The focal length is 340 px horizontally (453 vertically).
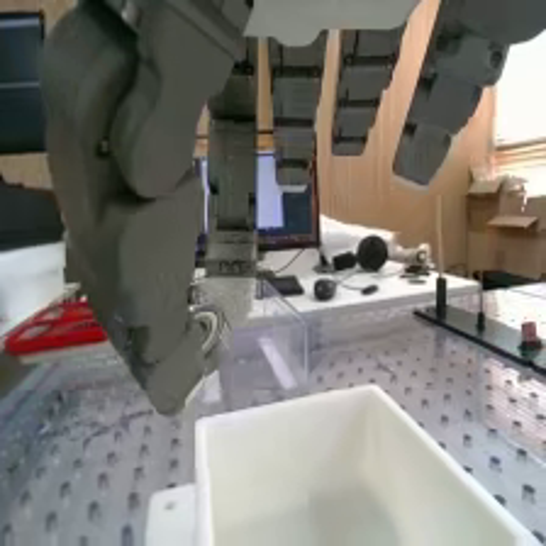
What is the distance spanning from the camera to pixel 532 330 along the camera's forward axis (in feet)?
1.240

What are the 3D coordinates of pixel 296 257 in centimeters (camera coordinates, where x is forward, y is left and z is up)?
(137.2, -8.1, 4.5)

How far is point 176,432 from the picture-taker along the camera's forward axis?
28.8 cm

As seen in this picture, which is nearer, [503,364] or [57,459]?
[57,459]

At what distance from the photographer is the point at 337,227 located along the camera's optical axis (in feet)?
4.184

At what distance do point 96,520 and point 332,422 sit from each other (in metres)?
0.157

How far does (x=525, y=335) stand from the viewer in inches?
14.96

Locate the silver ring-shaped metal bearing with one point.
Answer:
(215, 332)

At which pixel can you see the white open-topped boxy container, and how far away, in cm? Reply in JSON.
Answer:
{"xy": [305, 444], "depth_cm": 20.1}

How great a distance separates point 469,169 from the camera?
10.762 feet

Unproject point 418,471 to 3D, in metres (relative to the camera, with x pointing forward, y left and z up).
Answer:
(0.165, -0.071, -0.075)

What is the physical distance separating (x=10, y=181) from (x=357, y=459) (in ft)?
9.643

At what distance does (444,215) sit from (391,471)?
11.399ft

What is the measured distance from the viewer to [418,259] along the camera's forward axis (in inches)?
113.80

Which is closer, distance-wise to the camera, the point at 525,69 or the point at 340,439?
the point at 340,439

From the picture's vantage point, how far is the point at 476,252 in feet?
10.576

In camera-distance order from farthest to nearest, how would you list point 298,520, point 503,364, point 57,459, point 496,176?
point 496,176
point 503,364
point 57,459
point 298,520

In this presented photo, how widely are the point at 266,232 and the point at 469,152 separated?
2960 millimetres

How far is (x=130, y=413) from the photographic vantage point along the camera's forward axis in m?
0.321
